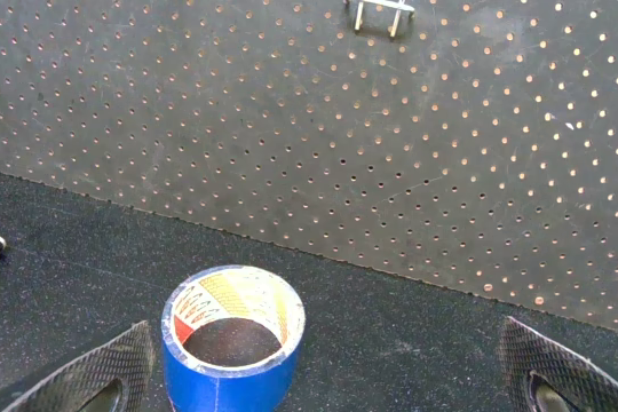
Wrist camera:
What's the straight-line gap from fingertip to the double hook at (394, 23)? Roughly is fine. -> Distance is 0.25 m.
